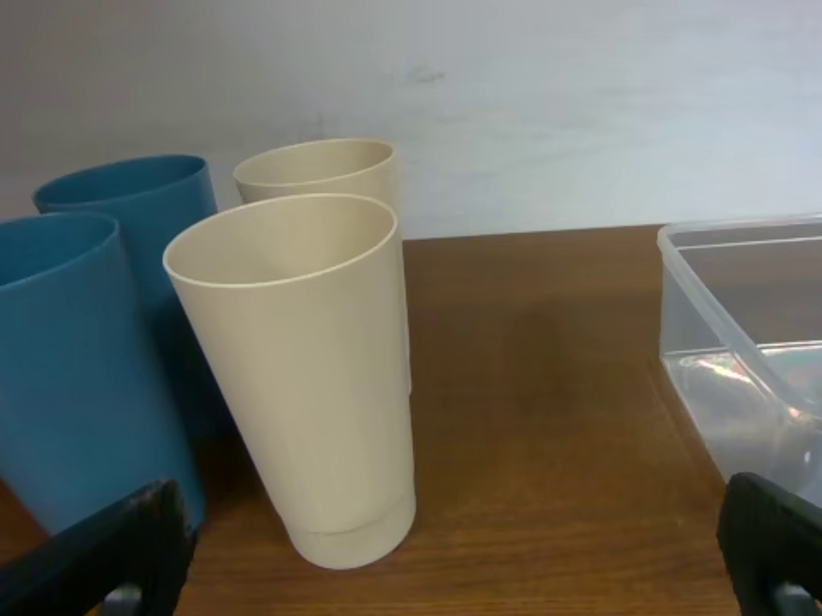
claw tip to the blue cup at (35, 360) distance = 19.9 cm
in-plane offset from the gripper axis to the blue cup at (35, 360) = left: 16.2 cm and down: 3.8 cm
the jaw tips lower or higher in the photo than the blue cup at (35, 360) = lower
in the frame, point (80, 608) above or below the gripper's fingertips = below
